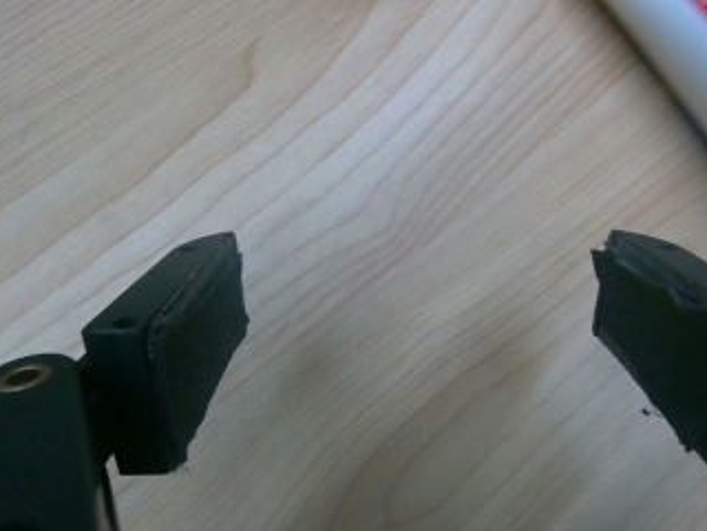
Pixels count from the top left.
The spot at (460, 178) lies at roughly 13.2 centimeters from the camera.
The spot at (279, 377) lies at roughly 12.0 centimeters from the camera.
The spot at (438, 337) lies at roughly 12.0 centimeters from the camera.
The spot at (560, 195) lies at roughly 12.8 centimeters from the camera.
